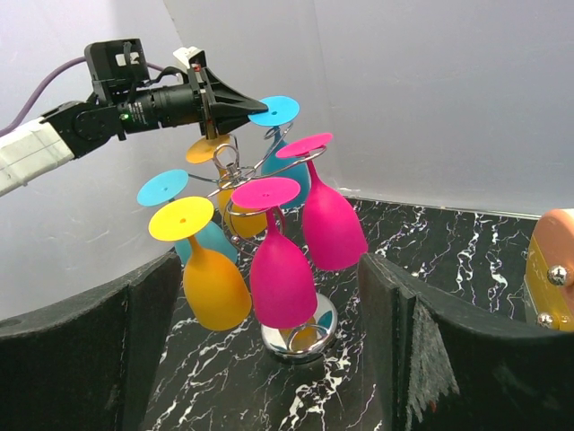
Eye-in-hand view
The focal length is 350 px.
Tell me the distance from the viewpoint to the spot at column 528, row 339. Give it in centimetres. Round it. 5 cm
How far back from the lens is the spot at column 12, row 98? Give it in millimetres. 688 mm
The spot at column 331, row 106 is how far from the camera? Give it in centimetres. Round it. 83 cm
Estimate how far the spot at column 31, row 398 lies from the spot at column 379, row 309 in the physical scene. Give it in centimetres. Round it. 9 cm
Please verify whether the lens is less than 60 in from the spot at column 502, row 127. yes
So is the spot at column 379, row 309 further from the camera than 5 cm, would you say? yes
